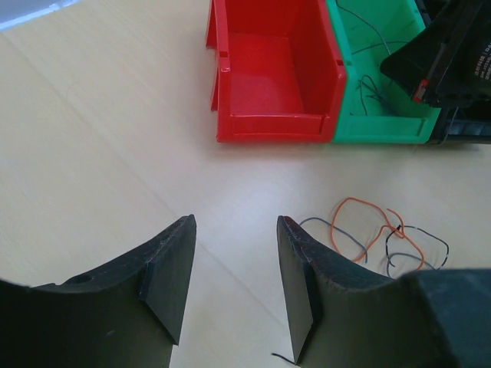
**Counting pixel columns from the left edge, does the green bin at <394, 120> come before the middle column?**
no

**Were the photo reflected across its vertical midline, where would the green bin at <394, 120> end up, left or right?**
left

